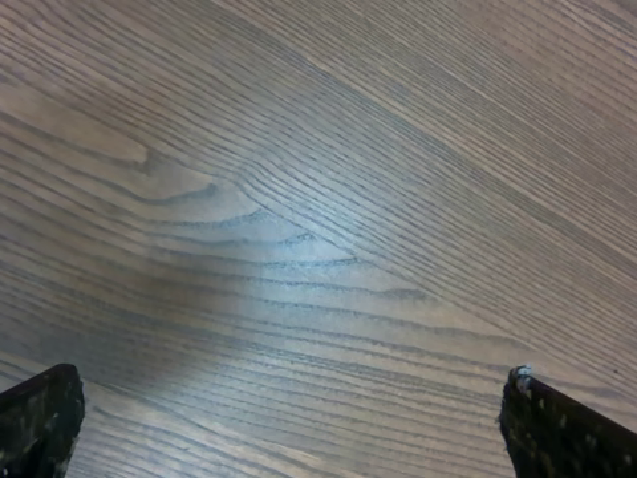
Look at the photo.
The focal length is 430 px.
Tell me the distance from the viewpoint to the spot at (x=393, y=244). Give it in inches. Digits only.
10.6

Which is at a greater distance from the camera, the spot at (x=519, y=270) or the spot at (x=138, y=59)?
spot at (x=519, y=270)

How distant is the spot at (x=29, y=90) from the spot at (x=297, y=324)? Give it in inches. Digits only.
7.3

